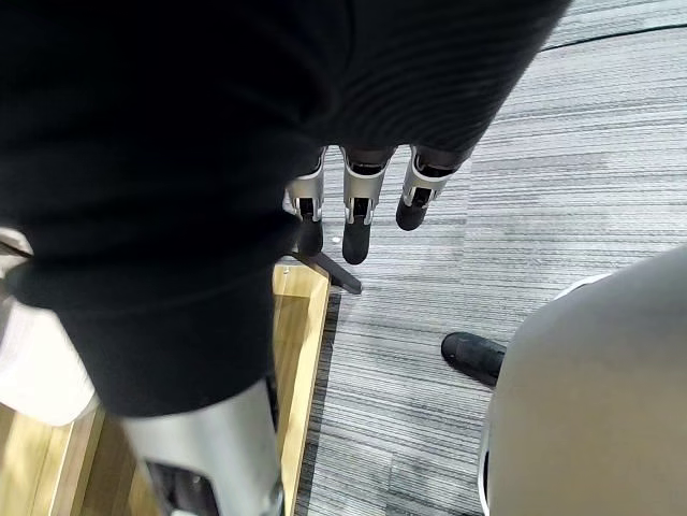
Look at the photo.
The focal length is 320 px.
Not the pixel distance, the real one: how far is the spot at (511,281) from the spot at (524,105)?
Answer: 33.6 cm
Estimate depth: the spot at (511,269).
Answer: 53.8 cm
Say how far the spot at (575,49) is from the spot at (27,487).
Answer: 94.5 cm
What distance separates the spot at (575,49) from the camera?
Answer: 58.6 cm
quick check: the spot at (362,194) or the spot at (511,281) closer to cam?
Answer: The spot at (362,194)
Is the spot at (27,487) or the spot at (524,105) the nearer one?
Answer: The spot at (27,487)
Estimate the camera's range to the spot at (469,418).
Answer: 50.8 cm
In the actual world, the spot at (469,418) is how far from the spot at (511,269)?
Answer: 25.0 cm
